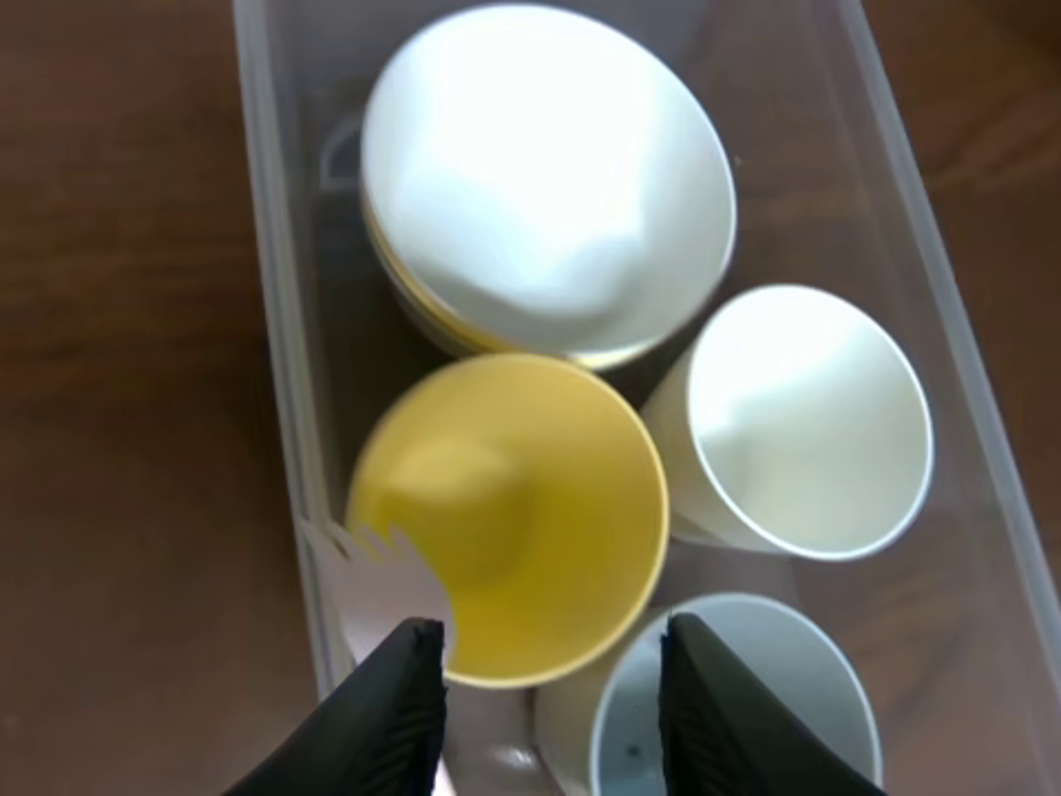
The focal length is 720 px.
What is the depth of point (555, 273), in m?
0.269
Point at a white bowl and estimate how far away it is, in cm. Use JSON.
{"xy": [547, 175], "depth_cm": 26.6}
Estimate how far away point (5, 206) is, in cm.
23.5
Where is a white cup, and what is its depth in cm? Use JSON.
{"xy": [788, 423], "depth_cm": 25.0}
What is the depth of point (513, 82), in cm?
24.1
